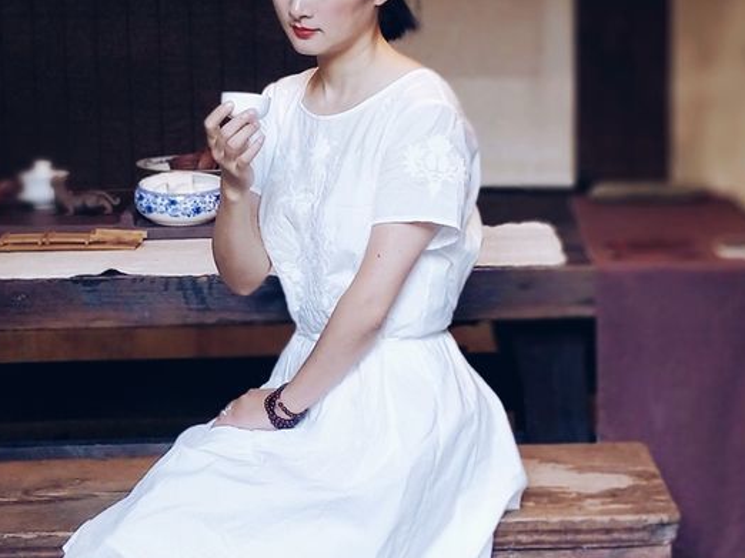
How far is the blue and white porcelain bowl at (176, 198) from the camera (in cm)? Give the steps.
Edge pixels: (133, 197), (220, 197)
Physical span ≈ 17.7 cm
Span in pixels = 220 - 133 = 87 px
Focal length ≈ 1560 px
Distance from the camera = focal length × physical span / span in pixels = 1560 × 17.7 / 87 = 317.4 cm
